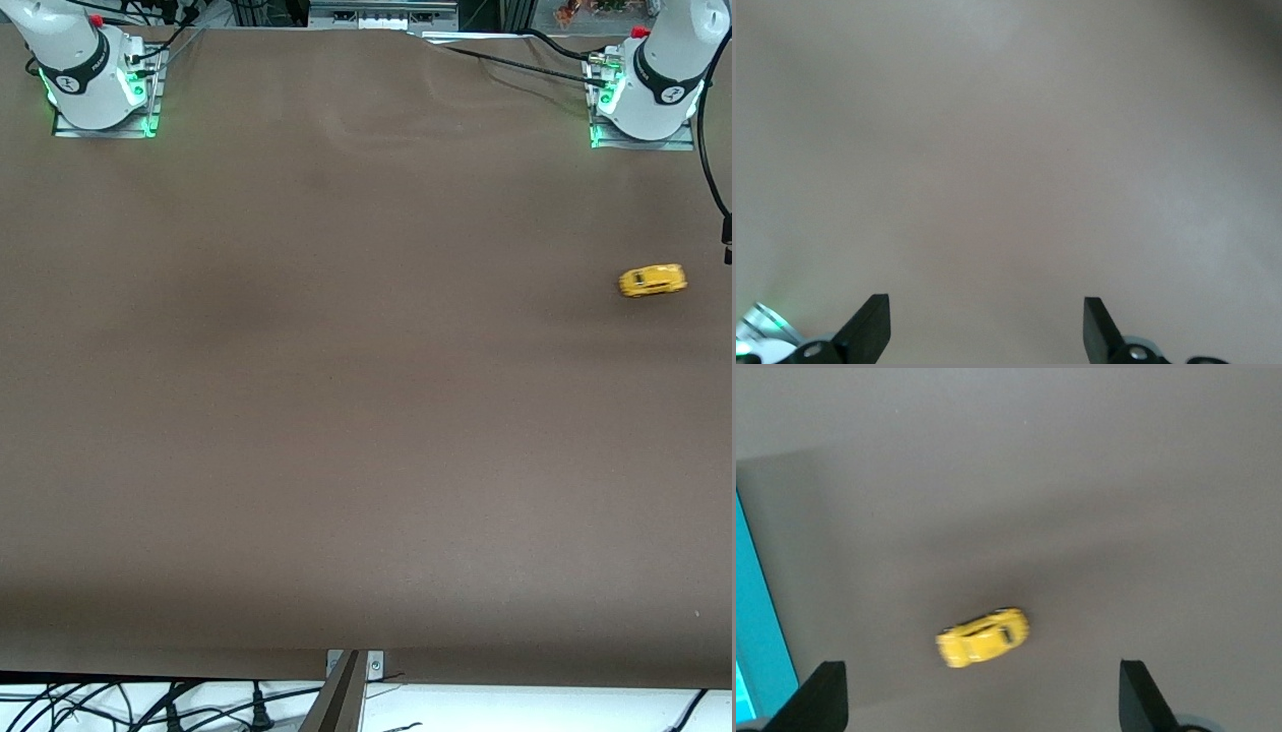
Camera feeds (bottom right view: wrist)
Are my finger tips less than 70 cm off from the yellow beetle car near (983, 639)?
Yes.
